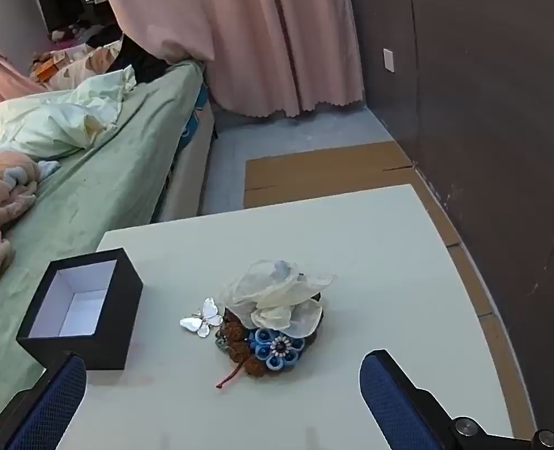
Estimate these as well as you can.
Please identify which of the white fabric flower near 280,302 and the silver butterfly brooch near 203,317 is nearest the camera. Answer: I'd say the white fabric flower.
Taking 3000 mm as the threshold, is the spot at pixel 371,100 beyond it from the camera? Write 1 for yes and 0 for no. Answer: 0
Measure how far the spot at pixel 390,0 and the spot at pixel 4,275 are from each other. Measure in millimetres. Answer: Roughly 1363 mm in a straight line.
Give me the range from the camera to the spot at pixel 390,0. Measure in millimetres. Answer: Its depth is about 982 mm.
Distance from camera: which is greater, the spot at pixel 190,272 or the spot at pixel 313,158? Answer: I'd go with the spot at pixel 313,158.
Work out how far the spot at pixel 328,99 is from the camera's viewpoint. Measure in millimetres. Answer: Looks like 1650 mm.
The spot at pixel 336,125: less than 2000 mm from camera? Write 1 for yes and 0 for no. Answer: 1
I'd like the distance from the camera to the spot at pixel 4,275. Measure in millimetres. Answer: It's 417 mm away.
